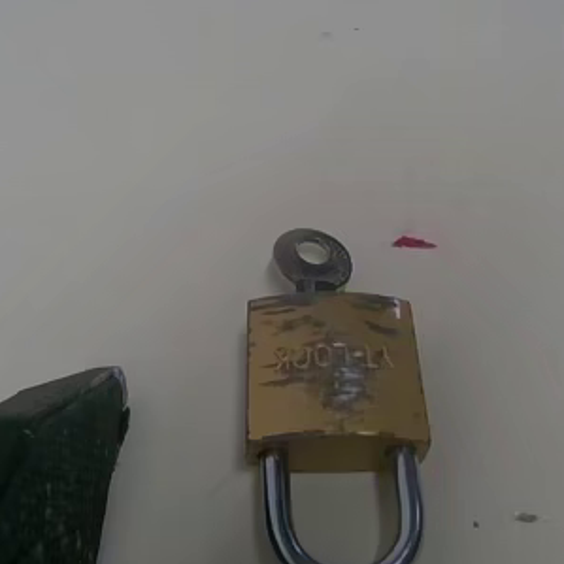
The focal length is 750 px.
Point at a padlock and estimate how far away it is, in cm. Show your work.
Pixel: (338, 404)
Edges: (248, 411), (425, 413)
Size in the image = sqrt((425 - 248)^2 + (413 - 411)^2) = 177 px
Real size: about 2.3 cm
Distance = focal length * real size / size in the image = 750 * 2.3 / 177 = 9.7 cm
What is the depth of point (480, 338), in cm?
11.5
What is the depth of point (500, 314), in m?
0.12
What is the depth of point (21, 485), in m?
0.07
